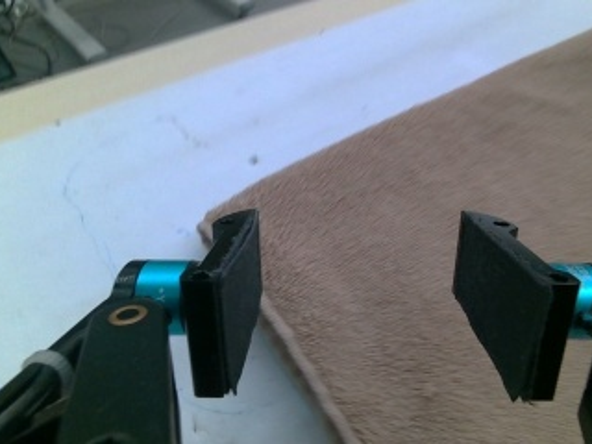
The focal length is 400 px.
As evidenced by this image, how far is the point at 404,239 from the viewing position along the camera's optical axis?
0.197m

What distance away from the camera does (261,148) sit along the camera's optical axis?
0.774ft

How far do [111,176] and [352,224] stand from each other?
132 millimetres

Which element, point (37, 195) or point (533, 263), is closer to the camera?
point (533, 263)

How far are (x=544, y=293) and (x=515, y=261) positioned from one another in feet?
0.035

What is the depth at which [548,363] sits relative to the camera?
0.226ft

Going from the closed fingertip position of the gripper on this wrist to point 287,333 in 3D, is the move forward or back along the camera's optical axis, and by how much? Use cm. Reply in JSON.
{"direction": "forward", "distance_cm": 5.3}

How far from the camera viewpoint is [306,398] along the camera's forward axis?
153 millimetres

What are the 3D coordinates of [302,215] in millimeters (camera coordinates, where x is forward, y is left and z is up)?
(201, -4, 3)

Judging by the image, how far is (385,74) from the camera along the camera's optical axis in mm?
290

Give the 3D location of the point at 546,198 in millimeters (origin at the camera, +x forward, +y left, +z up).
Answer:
(215, -140, 13)

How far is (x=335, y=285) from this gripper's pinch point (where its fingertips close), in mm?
74

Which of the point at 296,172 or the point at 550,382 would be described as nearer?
the point at 550,382

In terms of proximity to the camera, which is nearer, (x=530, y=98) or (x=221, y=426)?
(x=221, y=426)

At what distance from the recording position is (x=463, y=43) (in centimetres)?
32.3

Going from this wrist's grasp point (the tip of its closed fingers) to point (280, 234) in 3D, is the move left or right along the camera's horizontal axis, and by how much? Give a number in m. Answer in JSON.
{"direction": "left", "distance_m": 0.024}

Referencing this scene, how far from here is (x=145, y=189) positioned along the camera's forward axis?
0.216 meters

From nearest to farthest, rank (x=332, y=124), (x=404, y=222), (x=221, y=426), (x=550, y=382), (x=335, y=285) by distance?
(x=550, y=382)
(x=221, y=426)
(x=335, y=285)
(x=404, y=222)
(x=332, y=124)

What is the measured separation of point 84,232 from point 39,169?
0.182 ft

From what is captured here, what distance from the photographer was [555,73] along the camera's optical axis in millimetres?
264

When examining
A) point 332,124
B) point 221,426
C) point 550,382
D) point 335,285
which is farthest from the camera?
point 332,124

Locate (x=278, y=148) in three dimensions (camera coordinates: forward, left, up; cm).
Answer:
(23.6, 1.0, 4.3)

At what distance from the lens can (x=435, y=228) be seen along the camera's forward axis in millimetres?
202

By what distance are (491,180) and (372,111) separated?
0.087m

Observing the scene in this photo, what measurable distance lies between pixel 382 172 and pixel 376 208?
0.93 inches

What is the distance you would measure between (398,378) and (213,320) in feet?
0.366

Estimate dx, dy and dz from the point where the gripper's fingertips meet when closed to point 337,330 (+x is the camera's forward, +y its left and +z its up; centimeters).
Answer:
(5.8, -0.1, -4.0)
